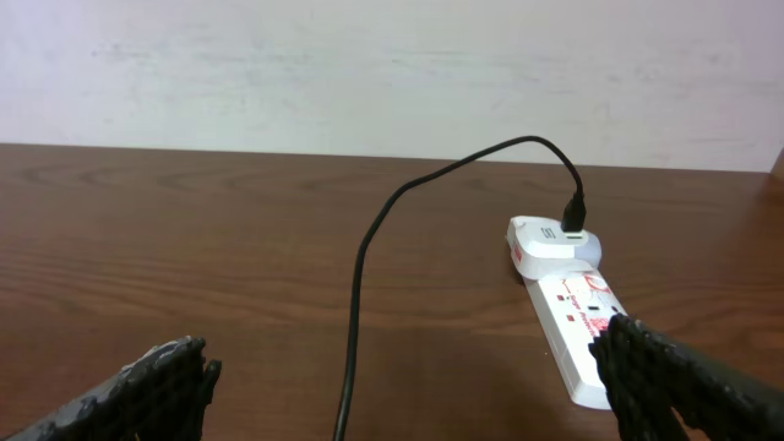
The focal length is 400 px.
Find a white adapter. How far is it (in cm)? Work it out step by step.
Location: (556, 256)
Edges: (540, 322), (611, 292)
Size in the image = √((611 − 540)² + (322 − 292)²) = 77 px
Real size ≈ 6.6 cm
Distance from the camera = focal length × real size / size in the image = 400 × 6.6 / 77 = 34.3 cm
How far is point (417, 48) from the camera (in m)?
0.547
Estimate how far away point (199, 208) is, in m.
0.478
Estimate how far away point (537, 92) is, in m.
0.570
